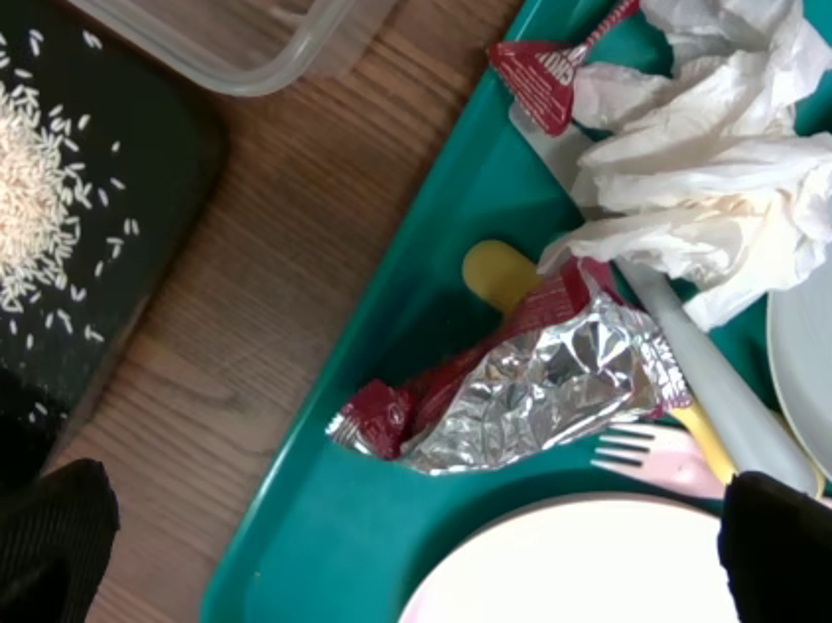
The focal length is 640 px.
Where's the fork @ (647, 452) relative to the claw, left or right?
right
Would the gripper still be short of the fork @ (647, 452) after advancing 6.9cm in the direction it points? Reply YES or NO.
YES
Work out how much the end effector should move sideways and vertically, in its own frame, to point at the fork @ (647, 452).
8.9cm right, then 10.1cm down
